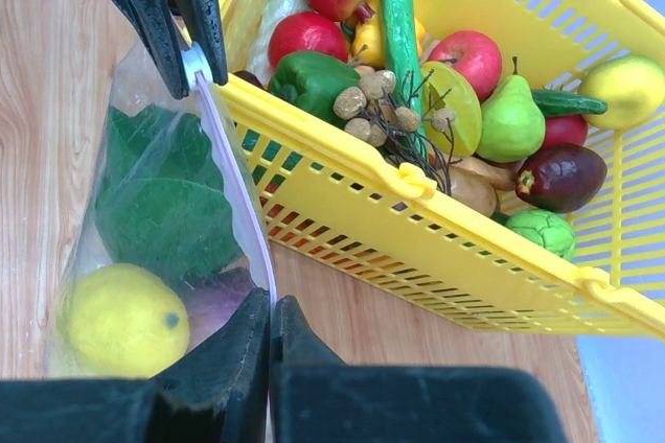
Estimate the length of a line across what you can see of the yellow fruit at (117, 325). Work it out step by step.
Real span: about 6.0 cm
Endpoints: (76, 355), (169, 289)
Span in pixels = sqrt((169 - 76)^2 + (355 - 289)^2) = 114 px
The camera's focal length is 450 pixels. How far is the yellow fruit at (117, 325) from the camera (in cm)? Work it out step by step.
Depth = focal length * real span / span in pixels = 450 * 6.0 / 114 = 23.7 cm
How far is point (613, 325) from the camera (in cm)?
36.6
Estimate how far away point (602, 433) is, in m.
0.596
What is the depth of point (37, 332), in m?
0.378
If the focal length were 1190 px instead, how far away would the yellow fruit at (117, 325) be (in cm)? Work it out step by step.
Depth = focal length * real span / span in pixels = 1190 * 6.0 / 114 = 62.6 cm
